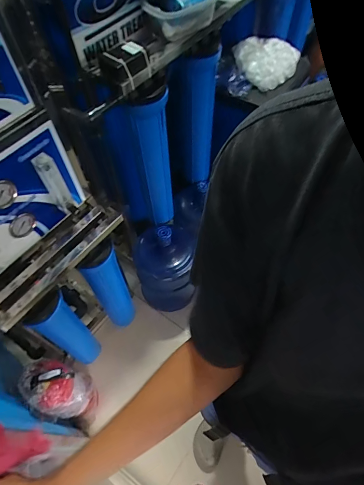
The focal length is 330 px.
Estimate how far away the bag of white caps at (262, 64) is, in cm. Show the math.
Edges: (233, 56), (300, 56)
Actual size ≈ 21.6 cm
Size in pixels = 300 − 233 = 67 px
Depth = focal length × actual size / size in pixels = 330 × 21.6 / 67 = 106.4 cm
